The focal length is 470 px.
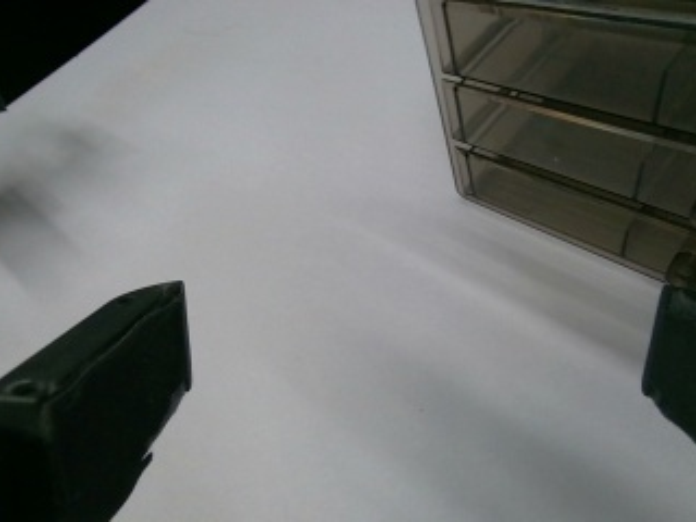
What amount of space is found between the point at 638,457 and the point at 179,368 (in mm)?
147

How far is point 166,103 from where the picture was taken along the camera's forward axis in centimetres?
40.0

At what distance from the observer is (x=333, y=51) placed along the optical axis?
0.356 metres

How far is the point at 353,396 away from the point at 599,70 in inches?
5.78

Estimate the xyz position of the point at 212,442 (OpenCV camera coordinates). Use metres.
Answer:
(-0.059, 0.079, 0.209)

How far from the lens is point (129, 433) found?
0.071 metres

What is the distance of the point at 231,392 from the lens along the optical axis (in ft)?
0.721

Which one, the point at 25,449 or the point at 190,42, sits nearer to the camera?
the point at 25,449

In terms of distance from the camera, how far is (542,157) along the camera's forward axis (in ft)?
0.575

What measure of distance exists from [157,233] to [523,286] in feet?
0.737

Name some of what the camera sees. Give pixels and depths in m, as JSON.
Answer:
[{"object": "drawer box", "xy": [649, 120], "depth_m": 0.134}]

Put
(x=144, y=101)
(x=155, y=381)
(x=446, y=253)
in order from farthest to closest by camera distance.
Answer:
1. (x=144, y=101)
2. (x=446, y=253)
3. (x=155, y=381)

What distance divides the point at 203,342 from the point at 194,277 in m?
0.046

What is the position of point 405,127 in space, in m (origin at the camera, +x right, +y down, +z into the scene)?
(0.034, -0.079, 0.278)

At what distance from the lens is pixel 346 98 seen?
315 millimetres

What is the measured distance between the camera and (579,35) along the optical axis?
0.429 feet

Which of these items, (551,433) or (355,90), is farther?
(355,90)

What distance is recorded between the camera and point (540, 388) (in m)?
0.172
